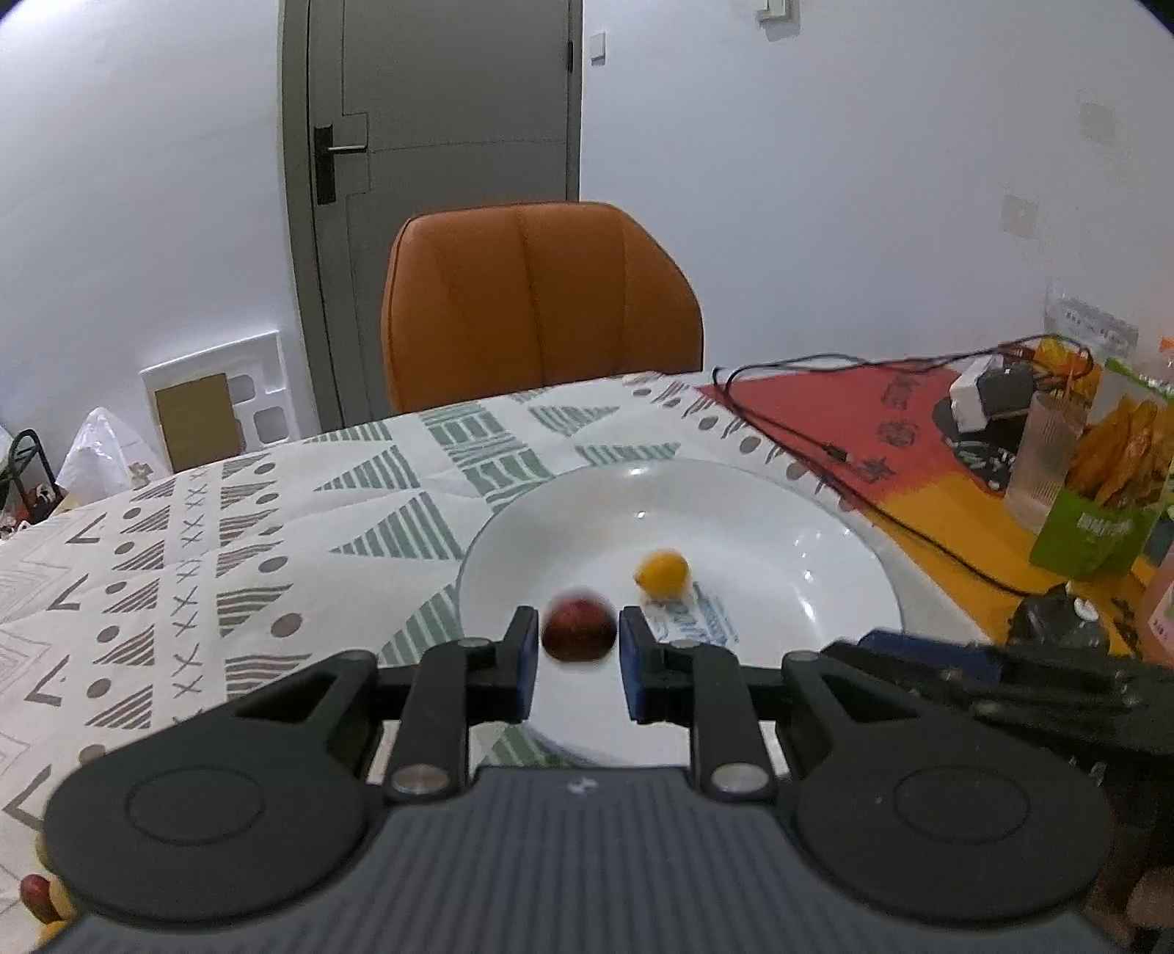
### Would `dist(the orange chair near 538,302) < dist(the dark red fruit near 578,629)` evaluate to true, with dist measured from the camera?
no

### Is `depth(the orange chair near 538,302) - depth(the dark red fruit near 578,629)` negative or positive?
positive

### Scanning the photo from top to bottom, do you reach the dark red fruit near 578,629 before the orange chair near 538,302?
no

